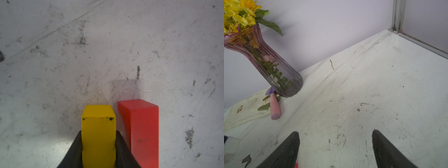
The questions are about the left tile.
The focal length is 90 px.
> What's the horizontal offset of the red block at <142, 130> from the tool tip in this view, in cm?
3.9 cm right or so.
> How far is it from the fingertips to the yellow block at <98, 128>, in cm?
Close to 2.6 cm.
